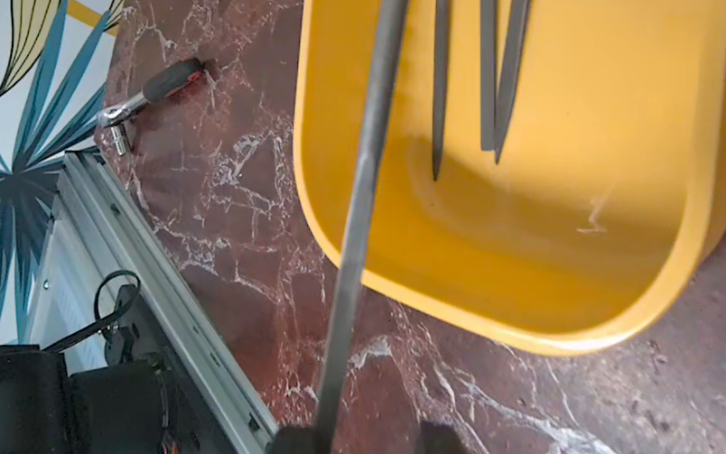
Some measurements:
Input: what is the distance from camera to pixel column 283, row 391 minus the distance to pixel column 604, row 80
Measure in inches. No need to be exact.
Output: The gap is 7 in.
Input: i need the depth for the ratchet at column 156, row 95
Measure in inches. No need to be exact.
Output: The depth is 18 in.
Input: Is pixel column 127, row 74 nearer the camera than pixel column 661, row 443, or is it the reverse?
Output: Pixel column 661, row 443 is closer.
